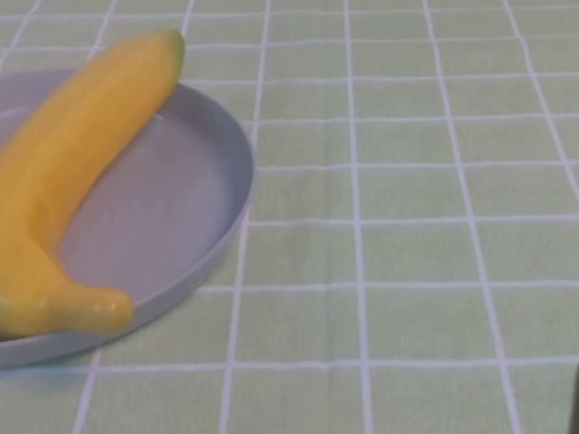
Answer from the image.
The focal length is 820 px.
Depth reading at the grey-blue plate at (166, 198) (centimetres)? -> 37.6 cm
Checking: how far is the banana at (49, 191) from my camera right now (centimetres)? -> 33.5 cm
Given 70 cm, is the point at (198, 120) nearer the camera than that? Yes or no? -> Yes
